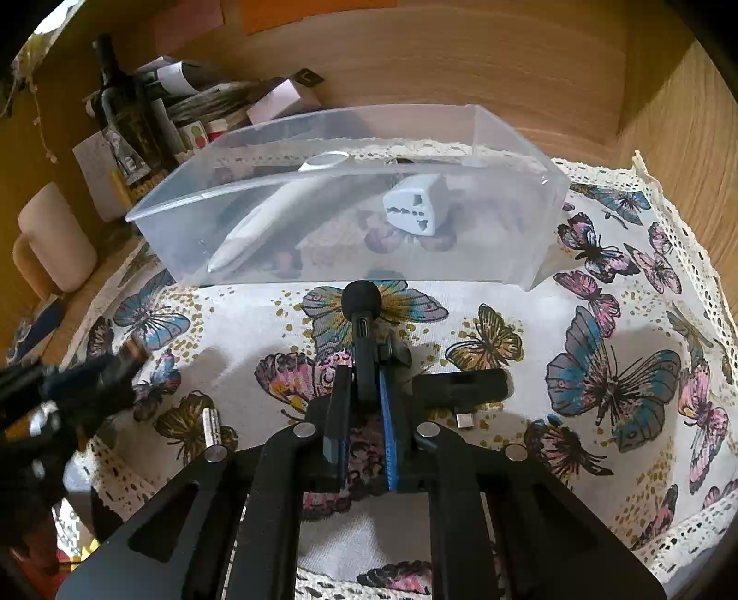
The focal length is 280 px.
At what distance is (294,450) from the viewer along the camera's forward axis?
0.069 metres

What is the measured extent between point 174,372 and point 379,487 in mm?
134

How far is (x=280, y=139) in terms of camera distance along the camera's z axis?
24.5 centimetres

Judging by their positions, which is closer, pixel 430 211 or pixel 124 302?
pixel 430 211

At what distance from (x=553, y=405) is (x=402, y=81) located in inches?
14.84

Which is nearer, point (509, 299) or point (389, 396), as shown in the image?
point (389, 396)

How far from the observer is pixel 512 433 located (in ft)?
0.339

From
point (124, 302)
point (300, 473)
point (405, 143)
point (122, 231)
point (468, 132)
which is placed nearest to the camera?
point (300, 473)

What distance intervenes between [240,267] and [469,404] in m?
0.151

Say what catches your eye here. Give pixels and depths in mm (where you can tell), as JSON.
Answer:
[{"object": "black USB-C adapter", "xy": [466, 393], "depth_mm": 117}, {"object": "battery", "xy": [212, 427], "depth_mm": 119}, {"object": "dark wine bottle", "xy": [122, 106]}, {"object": "clear plastic bin", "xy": [508, 153]}, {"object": "cloth", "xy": [600, 369], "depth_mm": 111}, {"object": "wooden wall", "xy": [461, 60]}]

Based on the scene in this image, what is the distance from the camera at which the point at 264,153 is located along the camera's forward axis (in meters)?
0.278

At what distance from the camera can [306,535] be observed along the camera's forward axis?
0.085 meters

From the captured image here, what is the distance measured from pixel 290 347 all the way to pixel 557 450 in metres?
0.142

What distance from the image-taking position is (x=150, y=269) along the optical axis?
213 mm

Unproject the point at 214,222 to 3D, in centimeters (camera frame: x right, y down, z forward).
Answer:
(-8.2, -4.7, 13.9)

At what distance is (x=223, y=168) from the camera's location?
0.241 m

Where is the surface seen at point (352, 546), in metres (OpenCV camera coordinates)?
(-0.004, 0.093, 0.081)

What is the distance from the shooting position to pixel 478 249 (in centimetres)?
14.0
